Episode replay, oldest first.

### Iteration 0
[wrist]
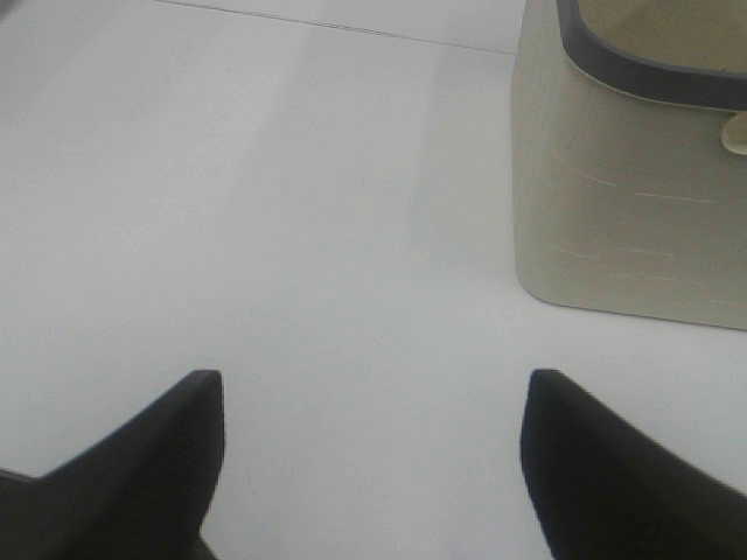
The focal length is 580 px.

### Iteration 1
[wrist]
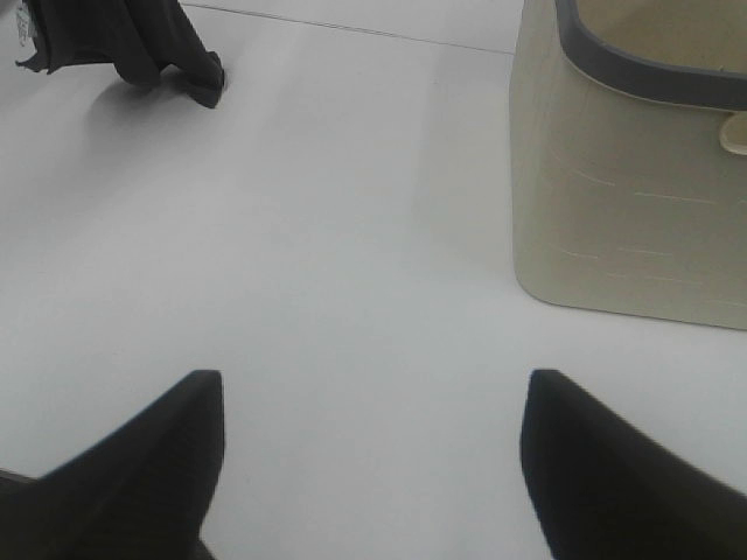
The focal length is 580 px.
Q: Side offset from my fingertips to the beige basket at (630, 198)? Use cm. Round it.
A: Right by 15 centimetres
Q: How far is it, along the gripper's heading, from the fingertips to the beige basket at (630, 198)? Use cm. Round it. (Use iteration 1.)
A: 23 centimetres
